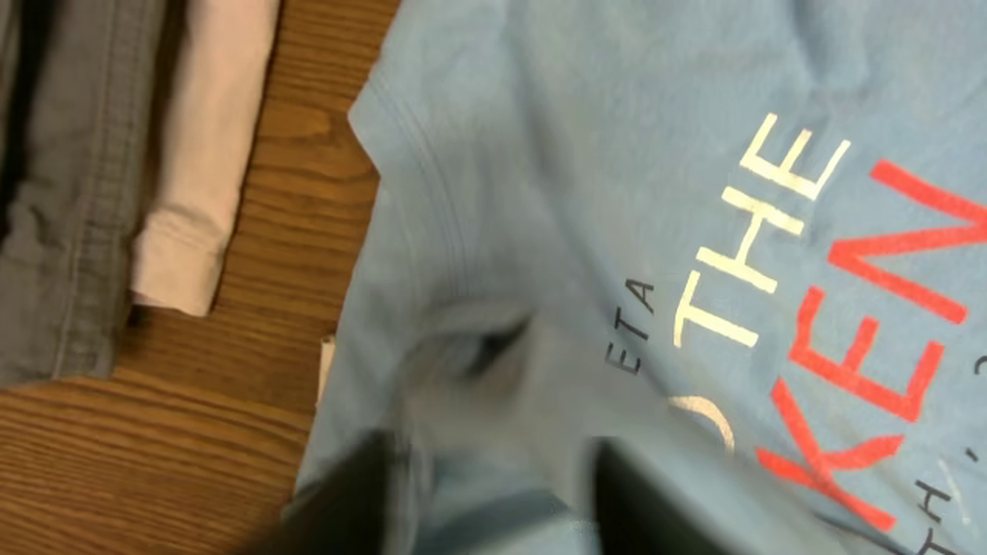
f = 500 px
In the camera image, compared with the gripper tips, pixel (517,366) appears higher.
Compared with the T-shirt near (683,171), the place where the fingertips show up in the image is lower.
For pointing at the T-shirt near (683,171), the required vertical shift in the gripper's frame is up.
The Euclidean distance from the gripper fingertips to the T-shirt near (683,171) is 13.7 cm.
